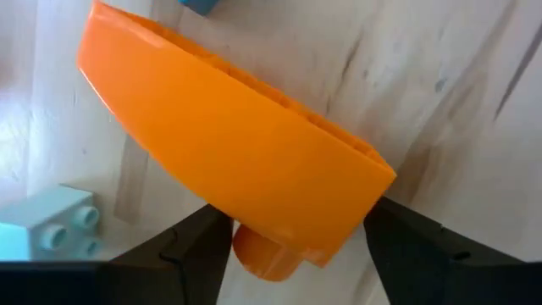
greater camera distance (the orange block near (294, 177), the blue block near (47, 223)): blue block
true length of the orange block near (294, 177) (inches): 3.7
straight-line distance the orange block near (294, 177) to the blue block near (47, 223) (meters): 0.098
